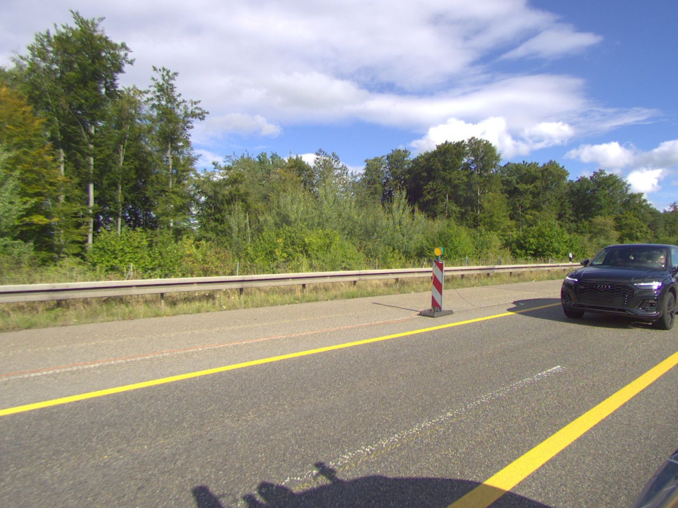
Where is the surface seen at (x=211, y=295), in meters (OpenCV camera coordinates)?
(-3.21, 1.00, 10.72)

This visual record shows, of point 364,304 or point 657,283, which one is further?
point 364,304

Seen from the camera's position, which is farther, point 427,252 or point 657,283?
point 427,252

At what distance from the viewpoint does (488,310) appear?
1003cm

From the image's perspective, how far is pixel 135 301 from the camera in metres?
9.26

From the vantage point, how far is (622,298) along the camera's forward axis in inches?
321

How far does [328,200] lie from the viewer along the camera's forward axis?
3221 cm

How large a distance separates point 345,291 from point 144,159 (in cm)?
6190

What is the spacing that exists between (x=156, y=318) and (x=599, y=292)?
28.9 feet

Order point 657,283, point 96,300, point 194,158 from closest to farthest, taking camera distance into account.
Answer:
point 657,283 < point 96,300 < point 194,158

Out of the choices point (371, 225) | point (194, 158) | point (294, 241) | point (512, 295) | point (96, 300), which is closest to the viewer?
point (96, 300)

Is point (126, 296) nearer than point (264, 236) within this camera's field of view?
Yes

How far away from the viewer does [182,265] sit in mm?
21254

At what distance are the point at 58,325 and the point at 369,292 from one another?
7.96 metres

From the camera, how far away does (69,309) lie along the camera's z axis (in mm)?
8391

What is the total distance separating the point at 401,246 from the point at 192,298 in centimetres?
2607

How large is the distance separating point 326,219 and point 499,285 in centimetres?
1633

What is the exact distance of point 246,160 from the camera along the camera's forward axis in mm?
65868

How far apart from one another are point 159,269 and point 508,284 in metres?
15.5

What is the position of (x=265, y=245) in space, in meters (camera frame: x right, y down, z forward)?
(-4.52, -0.49, 26.13)

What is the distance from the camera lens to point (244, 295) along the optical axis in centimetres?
1083

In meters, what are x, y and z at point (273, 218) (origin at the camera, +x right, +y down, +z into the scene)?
(-4.91, -2.58, 32.01)

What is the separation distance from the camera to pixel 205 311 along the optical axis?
934 centimetres
